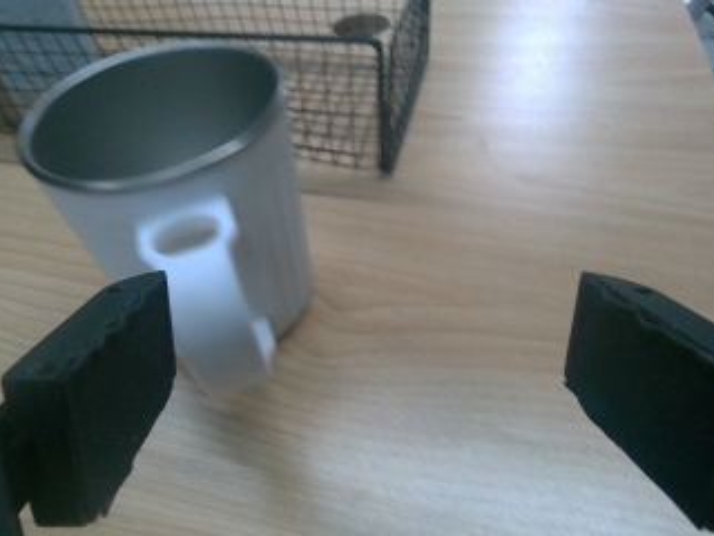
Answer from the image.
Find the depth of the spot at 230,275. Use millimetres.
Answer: Its depth is about 124mm.
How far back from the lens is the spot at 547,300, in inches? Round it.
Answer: Close to 9in.
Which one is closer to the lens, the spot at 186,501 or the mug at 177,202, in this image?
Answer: The mug at 177,202 is in front.
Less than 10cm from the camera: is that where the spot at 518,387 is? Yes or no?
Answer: no
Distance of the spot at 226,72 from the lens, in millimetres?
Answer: Somewhere near 185mm.
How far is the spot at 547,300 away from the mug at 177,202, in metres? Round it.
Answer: approx 0.16m
